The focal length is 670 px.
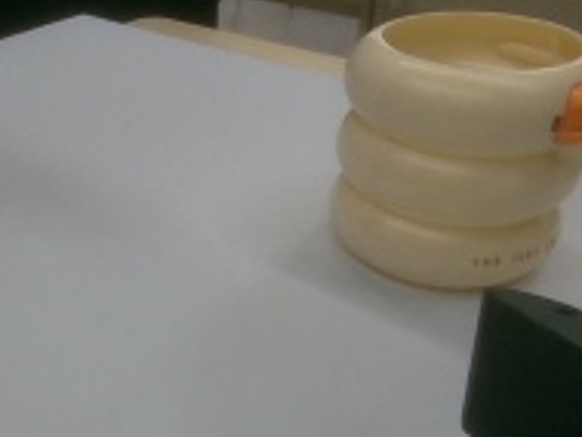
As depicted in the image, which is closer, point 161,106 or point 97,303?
point 97,303

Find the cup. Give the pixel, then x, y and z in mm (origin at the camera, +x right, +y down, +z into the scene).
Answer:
(463, 149), at (64, -26, 281)

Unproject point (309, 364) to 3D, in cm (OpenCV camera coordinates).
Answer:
(0.7, 5.9, 27.3)

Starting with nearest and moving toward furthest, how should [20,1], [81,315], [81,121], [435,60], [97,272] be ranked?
1. [81,315]
2. [97,272]
3. [435,60]
4. [81,121]
5. [20,1]

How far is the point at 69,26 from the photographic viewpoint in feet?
2.059

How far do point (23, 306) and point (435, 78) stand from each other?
19.7cm

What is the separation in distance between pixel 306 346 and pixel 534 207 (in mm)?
107

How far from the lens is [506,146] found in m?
0.279

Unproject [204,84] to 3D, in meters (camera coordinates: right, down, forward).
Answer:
(-0.068, -0.103, 0.522)

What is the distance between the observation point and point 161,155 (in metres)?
0.421

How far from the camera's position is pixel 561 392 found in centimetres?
9.1

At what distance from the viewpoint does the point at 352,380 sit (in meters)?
0.269

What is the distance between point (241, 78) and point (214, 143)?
0.377ft

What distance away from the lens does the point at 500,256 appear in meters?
0.309

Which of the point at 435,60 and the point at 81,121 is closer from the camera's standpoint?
the point at 435,60

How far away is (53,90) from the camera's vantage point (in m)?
0.498

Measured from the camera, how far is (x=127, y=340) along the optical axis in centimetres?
27.5

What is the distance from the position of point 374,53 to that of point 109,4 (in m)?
1.280
